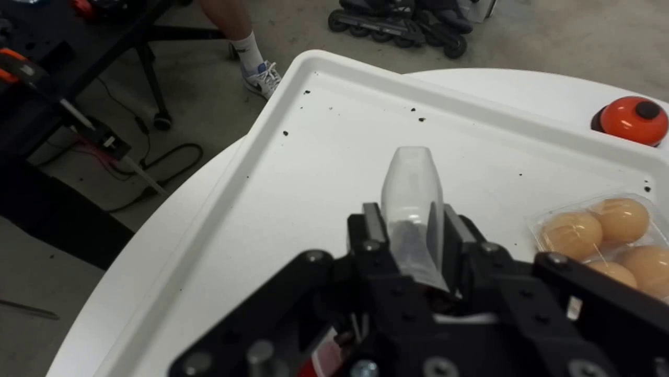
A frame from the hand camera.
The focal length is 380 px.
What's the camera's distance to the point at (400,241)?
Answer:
15.2 cm
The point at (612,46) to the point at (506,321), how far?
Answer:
180.6 cm
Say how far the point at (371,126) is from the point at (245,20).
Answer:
89.4 cm
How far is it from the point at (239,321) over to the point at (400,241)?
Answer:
7.7 cm
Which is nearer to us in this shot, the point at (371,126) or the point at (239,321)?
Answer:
the point at (239,321)
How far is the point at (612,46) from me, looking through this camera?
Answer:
146.8 cm
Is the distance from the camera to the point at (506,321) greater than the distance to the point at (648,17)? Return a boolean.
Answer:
false
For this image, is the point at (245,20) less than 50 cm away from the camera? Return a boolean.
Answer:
false
